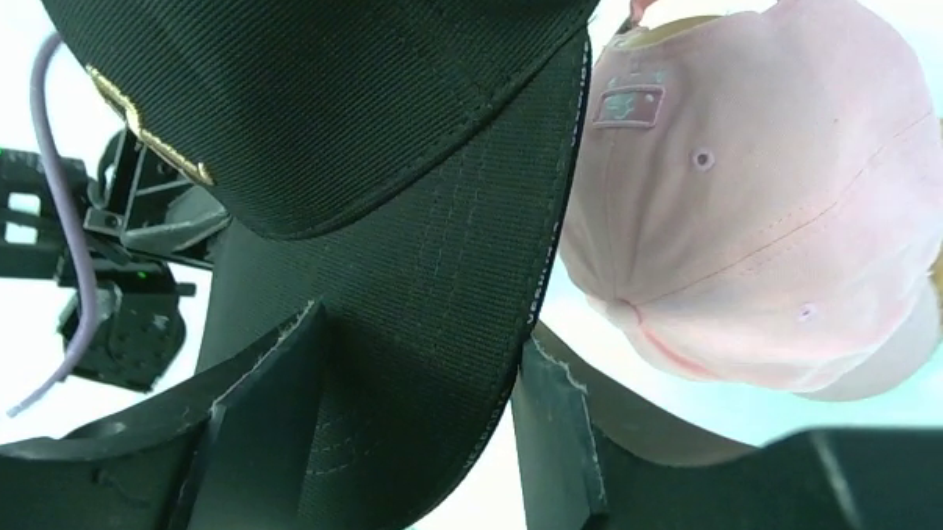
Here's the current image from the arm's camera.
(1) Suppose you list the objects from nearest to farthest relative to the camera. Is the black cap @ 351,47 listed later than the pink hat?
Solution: no
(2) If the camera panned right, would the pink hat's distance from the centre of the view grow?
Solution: no
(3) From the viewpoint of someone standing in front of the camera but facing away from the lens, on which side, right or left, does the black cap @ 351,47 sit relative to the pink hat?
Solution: left
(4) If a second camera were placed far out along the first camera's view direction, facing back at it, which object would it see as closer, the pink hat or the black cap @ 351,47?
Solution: the pink hat
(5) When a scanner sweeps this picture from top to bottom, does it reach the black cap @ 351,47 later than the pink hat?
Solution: no
